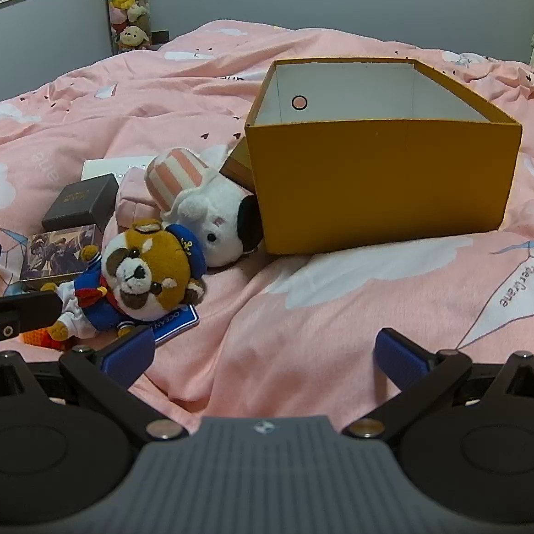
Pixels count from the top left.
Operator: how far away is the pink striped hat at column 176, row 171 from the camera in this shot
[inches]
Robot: 11.1 in
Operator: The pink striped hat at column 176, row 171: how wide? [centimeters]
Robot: 5.2 cm
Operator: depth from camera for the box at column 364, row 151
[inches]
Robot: 9.2 in
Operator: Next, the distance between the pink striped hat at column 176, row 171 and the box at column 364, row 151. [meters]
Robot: 0.155 m
